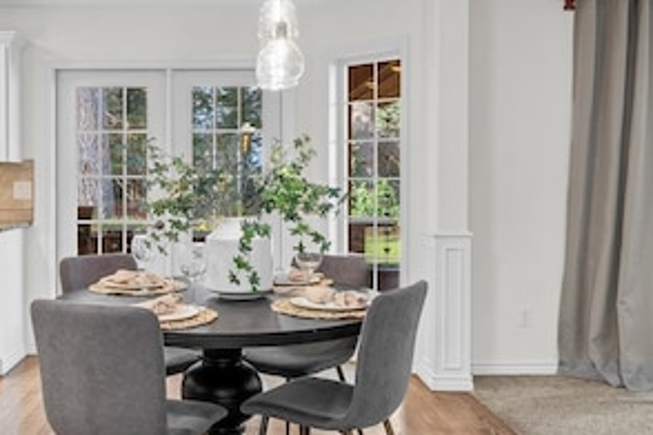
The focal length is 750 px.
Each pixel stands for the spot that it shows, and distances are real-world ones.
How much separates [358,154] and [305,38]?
0.89 meters

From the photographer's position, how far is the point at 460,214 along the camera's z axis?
14.7ft

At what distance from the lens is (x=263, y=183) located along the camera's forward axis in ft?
8.66

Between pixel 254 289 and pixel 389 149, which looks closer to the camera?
pixel 254 289

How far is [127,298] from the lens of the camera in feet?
8.67

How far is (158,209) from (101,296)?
1.37 ft

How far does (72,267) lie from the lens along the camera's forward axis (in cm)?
332

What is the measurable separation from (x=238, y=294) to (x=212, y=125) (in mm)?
2701

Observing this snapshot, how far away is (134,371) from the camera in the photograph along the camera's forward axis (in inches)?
78.7

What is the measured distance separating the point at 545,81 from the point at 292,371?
9.14ft

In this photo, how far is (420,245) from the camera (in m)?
4.70

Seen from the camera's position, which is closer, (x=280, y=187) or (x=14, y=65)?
(x=280, y=187)

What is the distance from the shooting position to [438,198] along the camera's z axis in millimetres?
4441

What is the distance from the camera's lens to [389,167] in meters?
4.97

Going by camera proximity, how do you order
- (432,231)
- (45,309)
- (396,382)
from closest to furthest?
(45,309)
(396,382)
(432,231)

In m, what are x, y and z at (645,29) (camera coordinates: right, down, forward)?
(1.87, -1.12, 4.64)

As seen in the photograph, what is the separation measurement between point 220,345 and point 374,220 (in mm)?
2995

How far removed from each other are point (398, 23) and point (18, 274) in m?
3.00

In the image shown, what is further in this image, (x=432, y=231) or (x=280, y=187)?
(x=432, y=231)

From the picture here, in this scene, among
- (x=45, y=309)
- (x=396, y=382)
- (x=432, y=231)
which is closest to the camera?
(x=45, y=309)

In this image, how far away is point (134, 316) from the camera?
1.96 metres

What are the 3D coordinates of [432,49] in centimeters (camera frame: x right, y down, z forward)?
(61, -100, 450)

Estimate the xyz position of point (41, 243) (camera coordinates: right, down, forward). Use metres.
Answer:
(-1.98, 0.18, 5.00)
